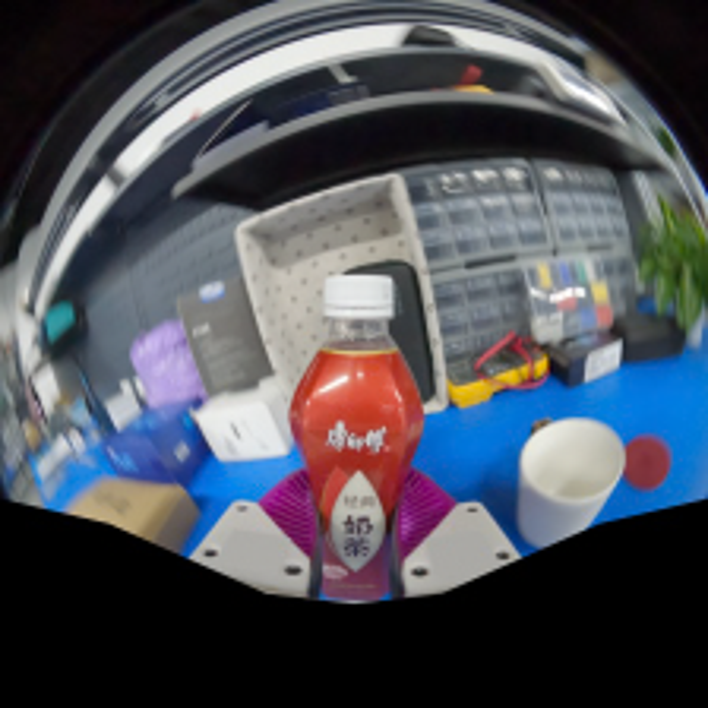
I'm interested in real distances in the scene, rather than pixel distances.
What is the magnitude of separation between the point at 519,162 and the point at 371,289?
19.70 inches

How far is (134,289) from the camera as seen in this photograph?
27.67 inches

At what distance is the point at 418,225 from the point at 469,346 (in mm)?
227

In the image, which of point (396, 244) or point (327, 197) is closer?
point (327, 197)

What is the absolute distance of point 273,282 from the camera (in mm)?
441

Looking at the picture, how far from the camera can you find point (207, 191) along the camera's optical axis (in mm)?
347

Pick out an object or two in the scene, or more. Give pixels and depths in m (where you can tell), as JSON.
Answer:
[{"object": "red-labelled water bottle", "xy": [358, 428]}, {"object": "blue counter", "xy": [475, 450], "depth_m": 0.297}, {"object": "white cup", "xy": [570, 478], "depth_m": 0.168}]

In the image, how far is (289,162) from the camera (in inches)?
14.67

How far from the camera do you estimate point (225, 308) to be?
0.44 meters

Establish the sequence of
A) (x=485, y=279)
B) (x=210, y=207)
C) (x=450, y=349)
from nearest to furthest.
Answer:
(x=485, y=279) → (x=450, y=349) → (x=210, y=207)

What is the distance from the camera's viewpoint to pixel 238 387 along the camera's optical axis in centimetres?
46.8

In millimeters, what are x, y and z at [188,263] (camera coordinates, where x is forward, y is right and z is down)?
(655, -480, -254)

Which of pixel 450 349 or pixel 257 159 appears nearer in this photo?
pixel 257 159

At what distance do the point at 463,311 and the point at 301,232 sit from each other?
0.996 ft

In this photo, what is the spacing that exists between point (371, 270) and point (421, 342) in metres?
0.12

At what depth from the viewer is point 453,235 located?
0.41 metres

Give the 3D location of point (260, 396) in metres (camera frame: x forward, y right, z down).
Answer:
(0.400, -0.145, 0.067)

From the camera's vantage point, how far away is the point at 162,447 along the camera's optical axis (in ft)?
1.07
